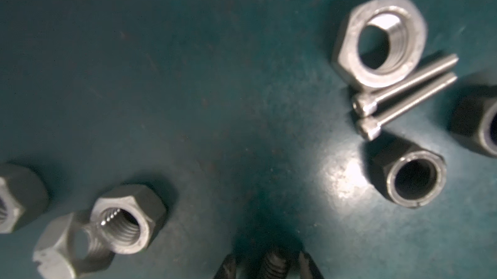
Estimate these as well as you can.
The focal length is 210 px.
Once the photo is flipped left to right, which side of the frame holds the silver nut located at <60, 267>, right or left?
A: left B: right
B
From the camera's view, which way would the silver nut located at <60, 267> have to be slid to move it toward the gripper, right or left?
A: left B: right
B
